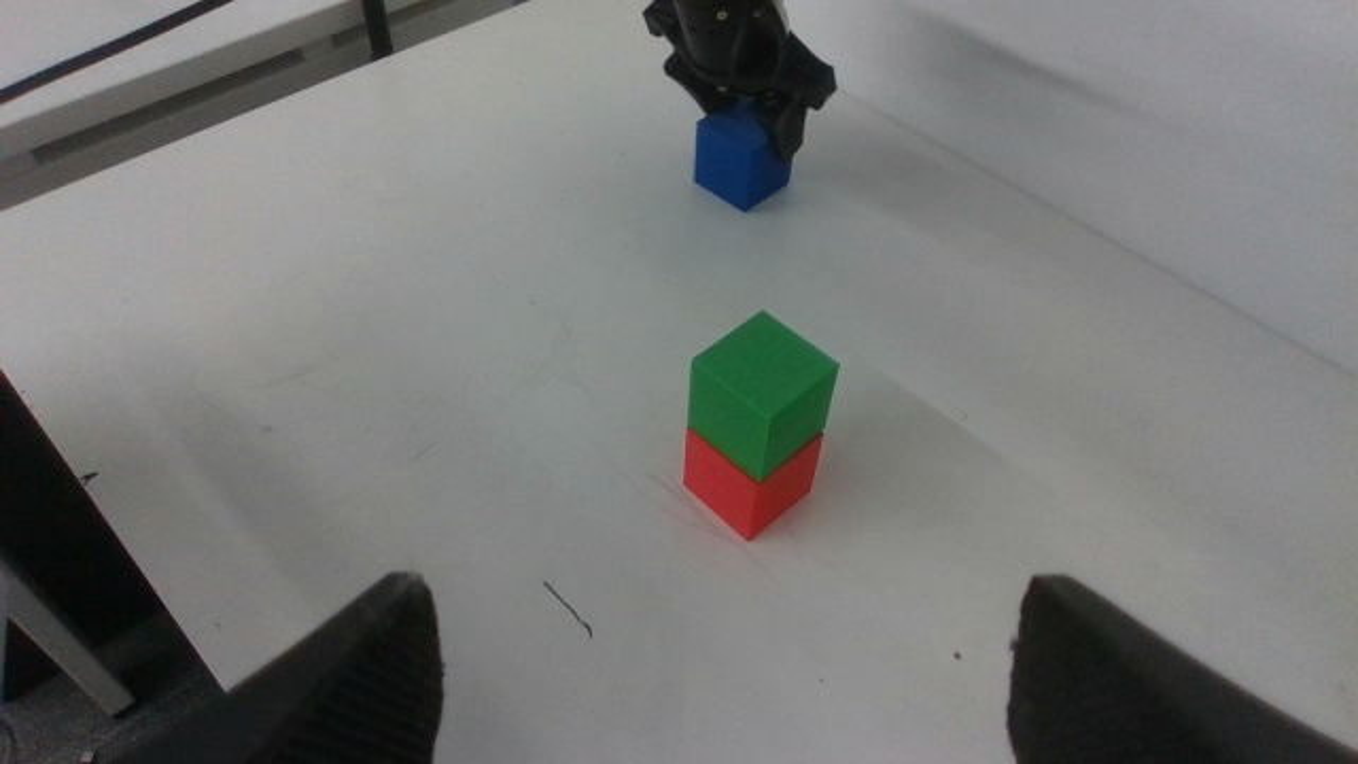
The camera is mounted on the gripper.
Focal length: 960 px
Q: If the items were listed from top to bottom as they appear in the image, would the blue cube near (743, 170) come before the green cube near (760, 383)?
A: Yes
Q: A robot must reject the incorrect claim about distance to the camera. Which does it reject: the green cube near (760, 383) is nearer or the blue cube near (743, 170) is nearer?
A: The blue cube is nearer
